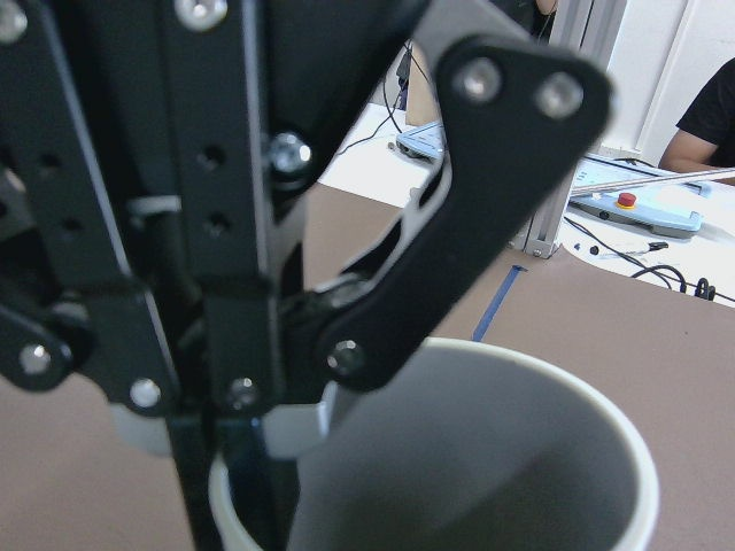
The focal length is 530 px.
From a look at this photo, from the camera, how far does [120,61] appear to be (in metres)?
0.069

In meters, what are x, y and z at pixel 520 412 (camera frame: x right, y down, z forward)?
(0.041, 0.037, 0.142)

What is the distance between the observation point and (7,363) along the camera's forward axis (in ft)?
0.289

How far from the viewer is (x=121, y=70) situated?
7.0 centimetres

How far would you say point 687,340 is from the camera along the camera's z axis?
0.541 m

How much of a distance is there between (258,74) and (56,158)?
29mm

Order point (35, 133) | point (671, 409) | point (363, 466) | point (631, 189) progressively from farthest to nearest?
point (631, 189), point (671, 409), point (363, 466), point (35, 133)

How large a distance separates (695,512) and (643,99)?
2.161 m

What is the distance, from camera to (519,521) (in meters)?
0.148

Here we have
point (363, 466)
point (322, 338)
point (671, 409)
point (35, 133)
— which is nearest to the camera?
point (35, 133)

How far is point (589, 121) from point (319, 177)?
39mm

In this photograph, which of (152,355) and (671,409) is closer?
(152,355)

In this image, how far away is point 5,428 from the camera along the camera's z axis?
399mm

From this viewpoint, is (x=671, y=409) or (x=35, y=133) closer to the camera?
(x=35, y=133)

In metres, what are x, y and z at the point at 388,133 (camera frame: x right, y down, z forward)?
(0.047, -0.331, 1.256)

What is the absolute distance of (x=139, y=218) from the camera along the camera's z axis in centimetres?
8.0

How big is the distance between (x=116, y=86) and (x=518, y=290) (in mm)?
559

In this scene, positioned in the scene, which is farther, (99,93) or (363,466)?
(363,466)

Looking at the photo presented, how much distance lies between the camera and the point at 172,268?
8.6cm

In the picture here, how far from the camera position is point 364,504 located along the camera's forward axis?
0.160m

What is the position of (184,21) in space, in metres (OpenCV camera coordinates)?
(-0.022, -0.030, 0.063)

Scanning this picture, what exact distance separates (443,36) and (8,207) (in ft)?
0.253
